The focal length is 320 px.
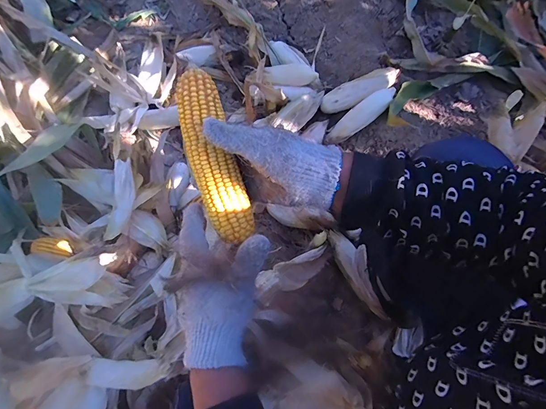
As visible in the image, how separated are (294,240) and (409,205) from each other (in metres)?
0.553

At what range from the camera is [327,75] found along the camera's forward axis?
40.43 inches

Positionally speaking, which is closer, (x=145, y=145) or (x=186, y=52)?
(x=145, y=145)

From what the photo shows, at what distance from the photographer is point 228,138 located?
323 millimetres

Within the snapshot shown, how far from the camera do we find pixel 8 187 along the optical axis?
0.852 meters

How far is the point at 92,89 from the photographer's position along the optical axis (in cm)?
102.5

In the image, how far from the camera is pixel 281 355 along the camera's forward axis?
75.3 centimetres

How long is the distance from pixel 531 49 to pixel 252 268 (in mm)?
1211

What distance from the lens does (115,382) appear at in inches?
25.75

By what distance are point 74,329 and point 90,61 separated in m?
0.696

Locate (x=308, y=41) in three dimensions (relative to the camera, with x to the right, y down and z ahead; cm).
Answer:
(12.1, -55.9, 109.8)

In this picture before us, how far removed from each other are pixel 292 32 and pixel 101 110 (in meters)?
0.699

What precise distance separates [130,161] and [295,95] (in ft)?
1.666

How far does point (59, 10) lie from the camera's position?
1.184 m

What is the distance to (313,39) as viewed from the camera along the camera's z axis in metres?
1.086

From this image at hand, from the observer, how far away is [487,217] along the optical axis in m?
0.302

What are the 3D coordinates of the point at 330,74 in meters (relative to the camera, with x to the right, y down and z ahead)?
(0.184, -0.416, 1.023)

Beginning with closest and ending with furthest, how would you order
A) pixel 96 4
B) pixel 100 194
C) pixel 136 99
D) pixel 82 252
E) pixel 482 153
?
pixel 482 153, pixel 82 252, pixel 100 194, pixel 136 99, pixel 96 4

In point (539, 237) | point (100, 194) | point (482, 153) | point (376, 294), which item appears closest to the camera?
point (539, 237)

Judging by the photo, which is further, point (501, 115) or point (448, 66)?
point (448, 66)

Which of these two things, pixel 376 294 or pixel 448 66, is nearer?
pixel 376 294

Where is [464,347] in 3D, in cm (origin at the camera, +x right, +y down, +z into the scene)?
(17.8, 13.3, 29.7)

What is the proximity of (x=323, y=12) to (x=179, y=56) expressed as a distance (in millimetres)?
509
